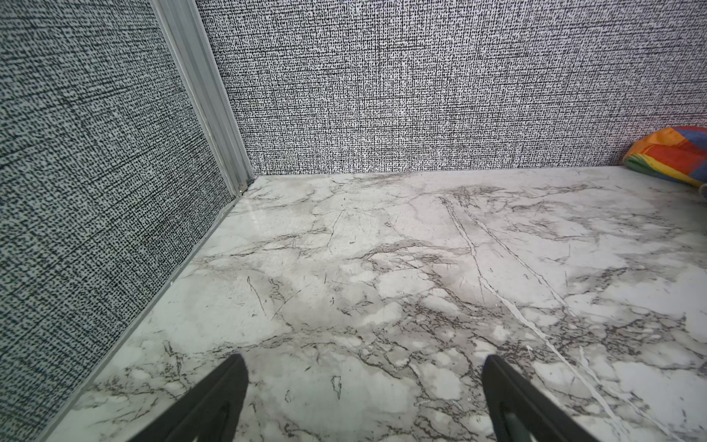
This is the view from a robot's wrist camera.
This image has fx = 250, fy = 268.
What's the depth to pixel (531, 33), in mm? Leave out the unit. 374
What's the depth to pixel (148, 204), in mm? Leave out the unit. 325
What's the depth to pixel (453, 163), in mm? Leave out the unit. 478
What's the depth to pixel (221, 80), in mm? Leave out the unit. 412
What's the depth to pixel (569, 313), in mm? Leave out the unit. 221
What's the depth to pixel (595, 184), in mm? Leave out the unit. 379
